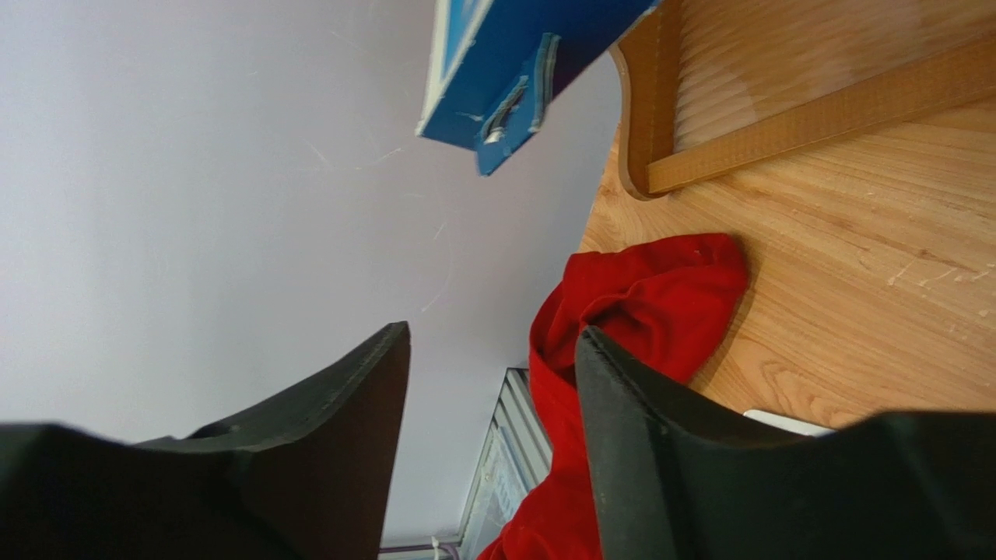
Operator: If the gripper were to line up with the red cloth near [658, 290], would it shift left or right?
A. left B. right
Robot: B
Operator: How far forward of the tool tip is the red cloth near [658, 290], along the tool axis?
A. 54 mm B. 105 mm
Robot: B
